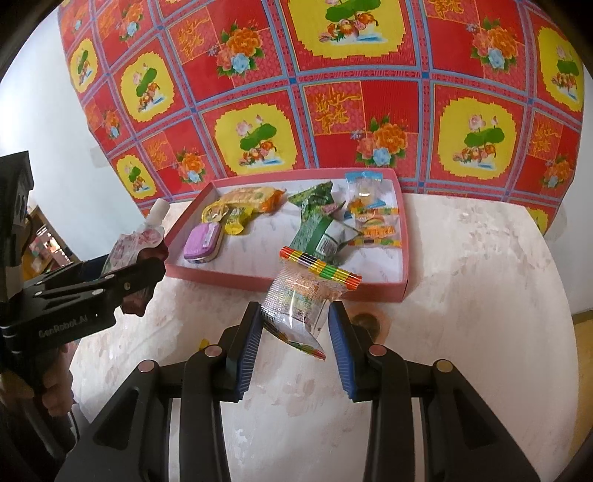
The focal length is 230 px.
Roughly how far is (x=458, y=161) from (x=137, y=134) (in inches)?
19.60

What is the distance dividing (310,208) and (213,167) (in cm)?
19.1

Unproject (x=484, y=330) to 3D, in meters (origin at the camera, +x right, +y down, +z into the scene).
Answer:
(0.158, 0.070, 0.135)

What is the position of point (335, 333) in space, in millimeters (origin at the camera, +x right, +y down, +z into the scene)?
(17, 37, 93)

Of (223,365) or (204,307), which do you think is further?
(204,307)

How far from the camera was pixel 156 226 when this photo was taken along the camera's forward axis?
6.49 inches

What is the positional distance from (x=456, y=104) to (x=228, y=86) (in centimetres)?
27.1

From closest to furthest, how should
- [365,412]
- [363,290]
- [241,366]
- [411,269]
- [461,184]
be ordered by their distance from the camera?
[241,366], [365,412], [363,290], [411,269], [461,184]

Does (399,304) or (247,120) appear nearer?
(399,304)

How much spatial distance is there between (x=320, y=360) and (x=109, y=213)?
0.742 meters

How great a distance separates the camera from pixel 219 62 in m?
0.197

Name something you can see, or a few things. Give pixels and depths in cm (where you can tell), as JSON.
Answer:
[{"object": "clear candy packet", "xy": [302, 300]}, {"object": "pouch", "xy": [133, 244], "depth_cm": 15.0}]

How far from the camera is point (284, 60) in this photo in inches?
7.46

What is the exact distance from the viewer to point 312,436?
0.397 ft

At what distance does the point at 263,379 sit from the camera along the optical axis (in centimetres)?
15.9

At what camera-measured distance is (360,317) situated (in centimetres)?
17.7

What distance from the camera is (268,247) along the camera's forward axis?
257 mm

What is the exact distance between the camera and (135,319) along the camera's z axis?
22.5 cm
